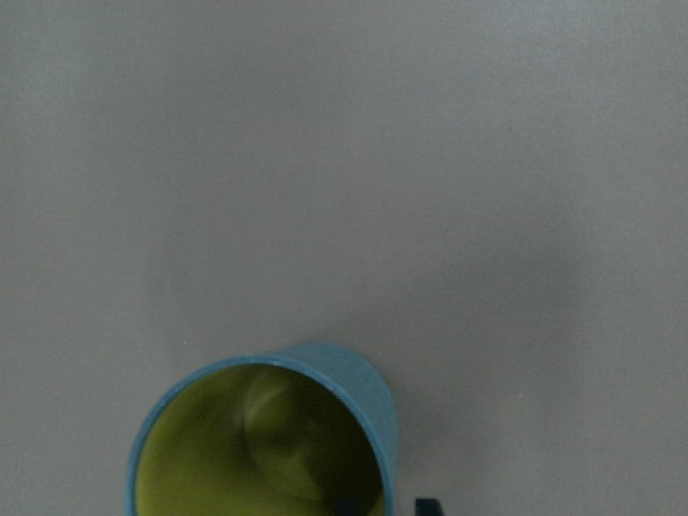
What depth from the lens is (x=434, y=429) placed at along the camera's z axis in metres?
0.233

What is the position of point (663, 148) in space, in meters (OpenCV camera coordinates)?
(0.146, -0.049, 0.227)

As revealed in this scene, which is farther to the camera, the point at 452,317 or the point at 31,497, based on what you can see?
the point at 31,497

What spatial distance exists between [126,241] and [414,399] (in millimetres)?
172

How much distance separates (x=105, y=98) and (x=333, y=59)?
0.429ft

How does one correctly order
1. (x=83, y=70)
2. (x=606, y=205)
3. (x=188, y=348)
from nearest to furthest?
(x=606, y=205) < (x=188, y=348) < (x=83, y=70)

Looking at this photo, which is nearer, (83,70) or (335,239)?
(335,239)

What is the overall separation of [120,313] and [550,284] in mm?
218

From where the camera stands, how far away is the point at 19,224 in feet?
0.920

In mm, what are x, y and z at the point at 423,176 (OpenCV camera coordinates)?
(38, -39, 245)

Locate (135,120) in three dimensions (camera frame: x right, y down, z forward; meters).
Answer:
(-0.115, -0.075, 0.274)

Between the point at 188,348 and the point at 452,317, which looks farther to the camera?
the point at 188,348

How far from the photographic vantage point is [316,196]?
253mm

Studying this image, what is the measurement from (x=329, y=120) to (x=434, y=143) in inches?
2.16

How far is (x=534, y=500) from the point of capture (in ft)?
0.730

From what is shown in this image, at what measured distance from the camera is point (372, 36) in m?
0.255

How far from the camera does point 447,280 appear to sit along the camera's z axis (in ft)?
0.781

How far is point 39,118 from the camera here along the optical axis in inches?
11.20

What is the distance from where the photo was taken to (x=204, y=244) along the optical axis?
26.1cm

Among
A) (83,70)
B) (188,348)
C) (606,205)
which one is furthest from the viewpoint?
(83,70)

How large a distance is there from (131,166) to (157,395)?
4.87 inches

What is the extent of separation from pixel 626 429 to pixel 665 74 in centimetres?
16.3

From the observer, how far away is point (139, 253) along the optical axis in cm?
26.6
